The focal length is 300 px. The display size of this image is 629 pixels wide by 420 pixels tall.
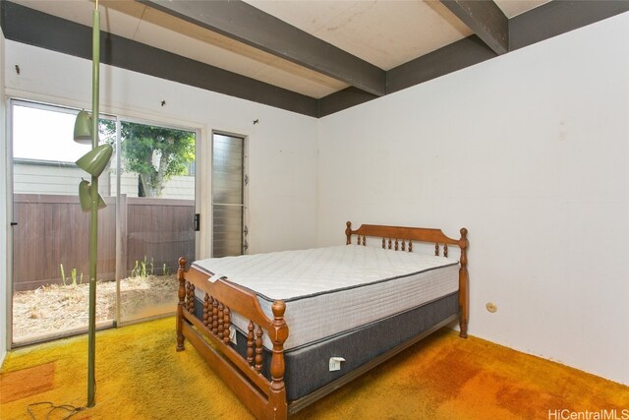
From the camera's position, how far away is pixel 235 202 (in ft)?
12.2

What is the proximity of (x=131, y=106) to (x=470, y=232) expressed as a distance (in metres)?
3.42

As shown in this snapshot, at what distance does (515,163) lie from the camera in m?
2.49

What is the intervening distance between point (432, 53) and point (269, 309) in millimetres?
2950

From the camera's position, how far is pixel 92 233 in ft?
5.65

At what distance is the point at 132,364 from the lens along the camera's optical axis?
2.22 meters

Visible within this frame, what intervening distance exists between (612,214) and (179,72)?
154 inches

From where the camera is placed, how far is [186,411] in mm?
1710

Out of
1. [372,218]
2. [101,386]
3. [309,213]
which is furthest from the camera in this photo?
[309,213]

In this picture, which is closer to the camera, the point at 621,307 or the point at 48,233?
the point at 621,307

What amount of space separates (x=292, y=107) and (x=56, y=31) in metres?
2.47

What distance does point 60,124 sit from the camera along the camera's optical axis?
8.87 feet

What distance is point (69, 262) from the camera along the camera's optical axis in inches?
112

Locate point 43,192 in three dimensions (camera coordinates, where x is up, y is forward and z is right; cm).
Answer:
(15, 263, -237)

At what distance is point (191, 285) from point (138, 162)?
59.3 inches

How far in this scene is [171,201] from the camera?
3238 millimetres

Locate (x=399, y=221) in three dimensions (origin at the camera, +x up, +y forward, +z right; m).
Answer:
(-0.13, 3.35, 0.95)

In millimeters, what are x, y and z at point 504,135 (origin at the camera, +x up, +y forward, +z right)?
(638, 2564, 1624)

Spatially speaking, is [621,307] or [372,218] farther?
[372,218]

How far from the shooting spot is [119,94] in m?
2.82

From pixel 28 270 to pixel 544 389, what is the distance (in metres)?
4.09

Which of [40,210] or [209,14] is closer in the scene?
[209,14]

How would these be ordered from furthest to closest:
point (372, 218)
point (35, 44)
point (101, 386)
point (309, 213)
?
point (309, 213)
point (372, 218)
point (35, 44)
point (101, 386)
